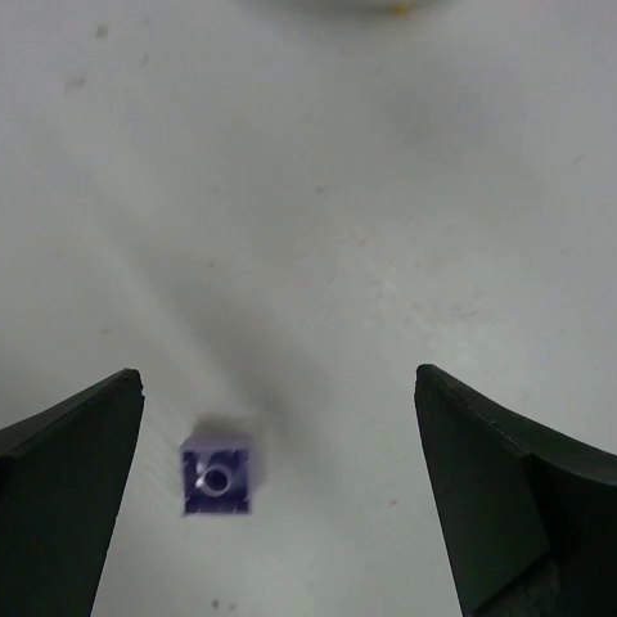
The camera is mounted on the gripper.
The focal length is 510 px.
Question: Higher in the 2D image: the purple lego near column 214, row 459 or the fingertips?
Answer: The fingertips

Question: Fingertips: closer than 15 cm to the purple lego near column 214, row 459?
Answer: Yes

